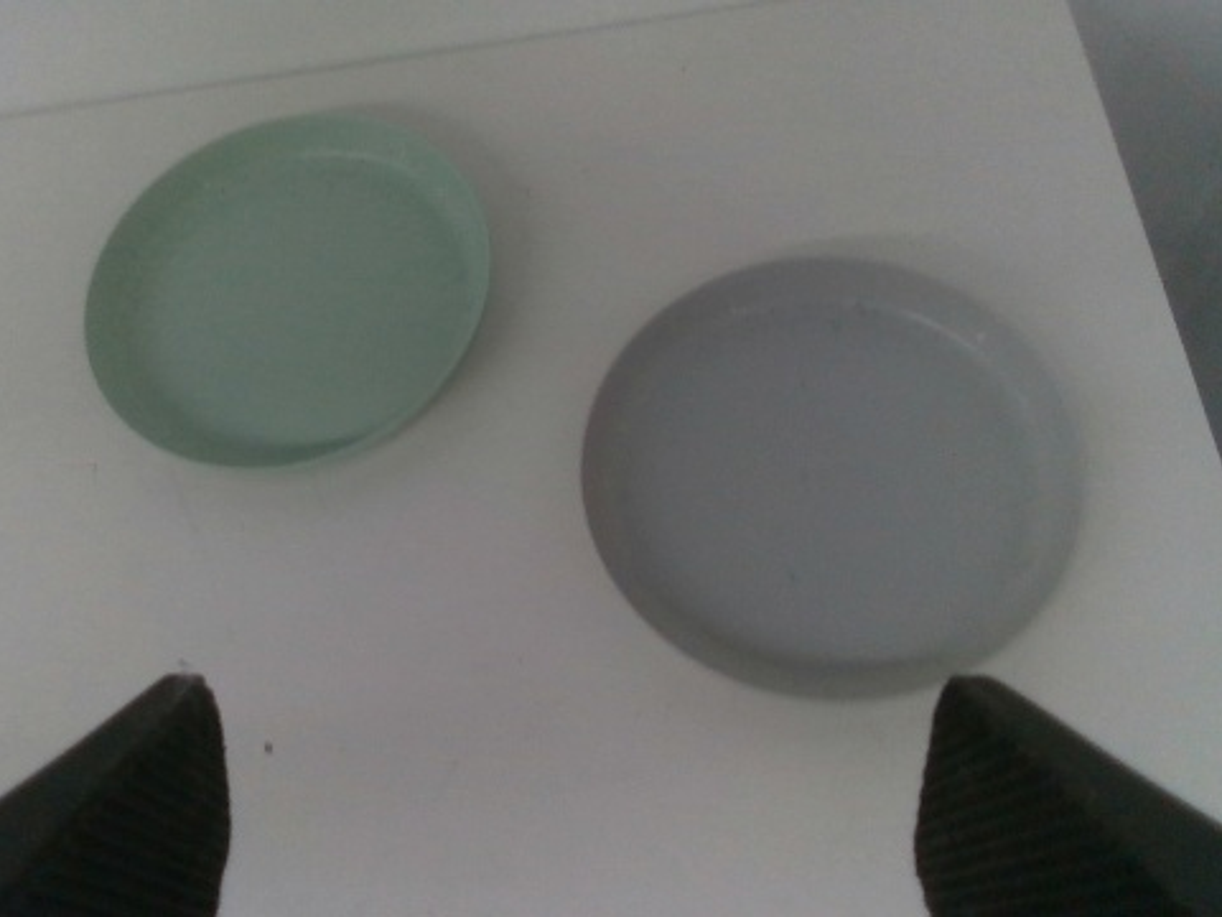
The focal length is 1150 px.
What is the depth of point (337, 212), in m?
0.56
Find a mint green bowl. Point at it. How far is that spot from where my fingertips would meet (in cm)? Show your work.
Where the fingertips would meet: pixel (573, 762), depth: about 11.9 cm
Mint green bowl: pixel (288, 291), depth: about 54.7 cm
Forward = object depth - fingertip depth = 54.7 - 11.9 = 42.8 cm
Right of the fingertips: about -11.1 cm
Down from the fingertips: about -11.0 cm
Straight-line distance = sqrt(forward^2 + right^2 + down^2) = sqrt(42.8^2 + (-11.1)^2 + (-11.0)^2) = 45.6 cm
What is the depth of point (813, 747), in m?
0.42
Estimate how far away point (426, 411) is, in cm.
50.8
